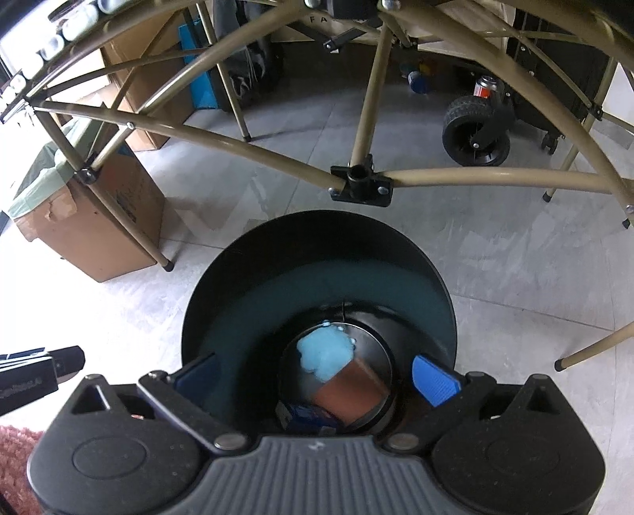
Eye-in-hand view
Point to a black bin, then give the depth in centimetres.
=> column 246, row 269, 28.6 cm
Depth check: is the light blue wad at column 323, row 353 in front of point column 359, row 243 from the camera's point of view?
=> No
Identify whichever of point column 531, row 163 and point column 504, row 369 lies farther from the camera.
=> point column 531, row 163
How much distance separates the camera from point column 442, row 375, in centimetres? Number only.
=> 10.1
